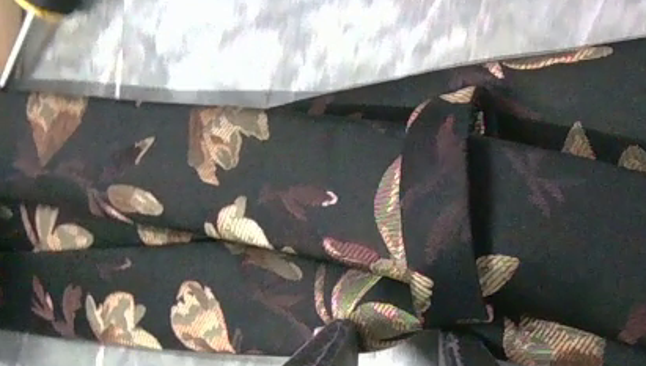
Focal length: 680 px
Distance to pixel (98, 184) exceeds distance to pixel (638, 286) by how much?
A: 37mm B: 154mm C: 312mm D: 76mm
D: 76mm
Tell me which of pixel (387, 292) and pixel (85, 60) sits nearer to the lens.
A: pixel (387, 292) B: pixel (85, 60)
A: pixel (387, 292)
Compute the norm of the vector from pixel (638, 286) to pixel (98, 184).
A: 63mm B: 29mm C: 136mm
C: 136mm
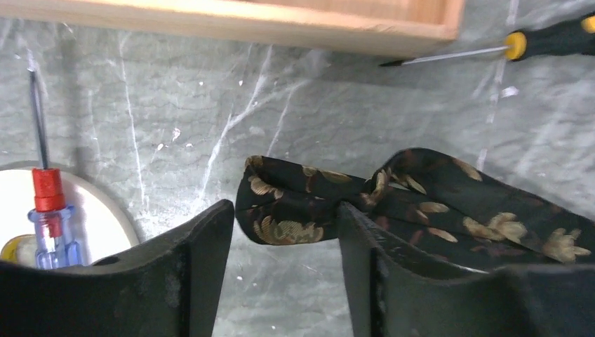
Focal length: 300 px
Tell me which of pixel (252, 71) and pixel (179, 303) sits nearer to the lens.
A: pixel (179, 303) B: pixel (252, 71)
A: pixel (179, 303)
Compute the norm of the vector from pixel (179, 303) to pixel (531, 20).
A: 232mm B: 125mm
A: 232mm
